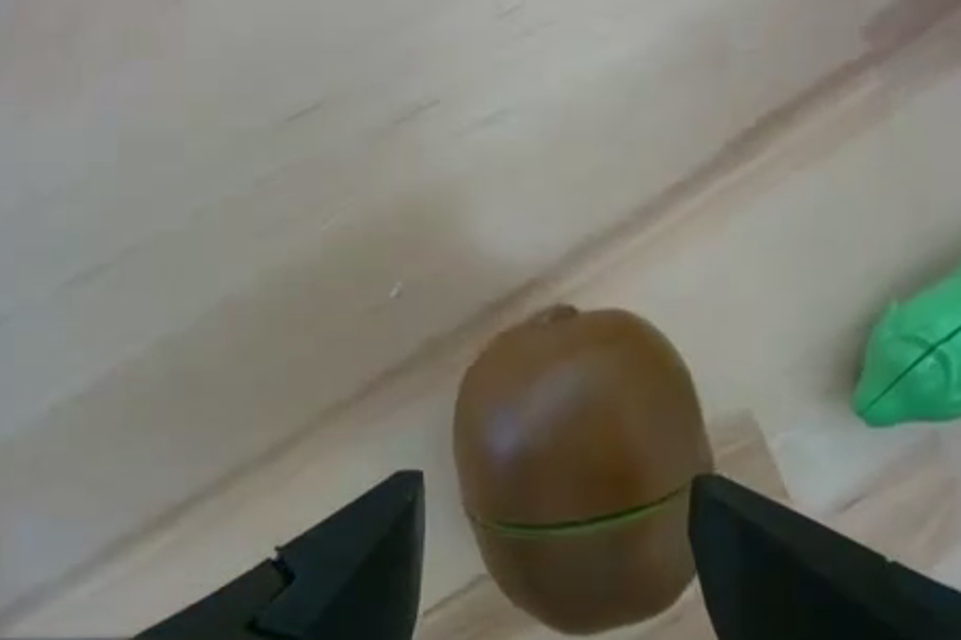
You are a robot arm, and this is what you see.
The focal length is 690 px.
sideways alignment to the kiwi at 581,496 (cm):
right: 0.6
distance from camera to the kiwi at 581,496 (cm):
13.5
